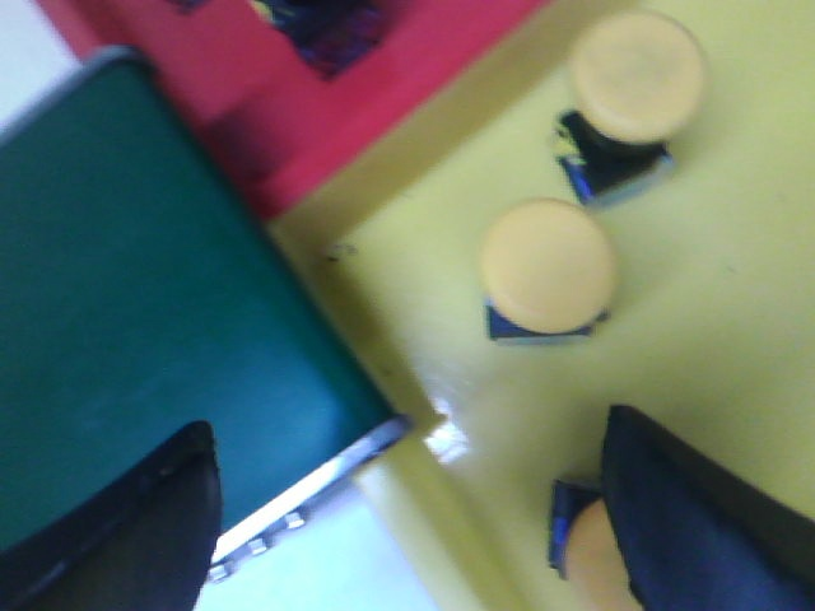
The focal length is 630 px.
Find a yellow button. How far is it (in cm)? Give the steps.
Location: (548, 255)
Endpoints: (481, 266), (615, 266)
Span in the image = 615 - 481 = 134 px
True span ≈ 3.6 cm
Distance from the camera = focal length × true span / span in the image = 630 × 3.6 / 134 = 16.9 cm
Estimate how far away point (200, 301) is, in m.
0.20
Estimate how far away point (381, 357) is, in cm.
25.3
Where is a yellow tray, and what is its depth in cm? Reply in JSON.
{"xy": [706, 344], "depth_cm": 23.7}
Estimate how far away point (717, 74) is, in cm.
25.5
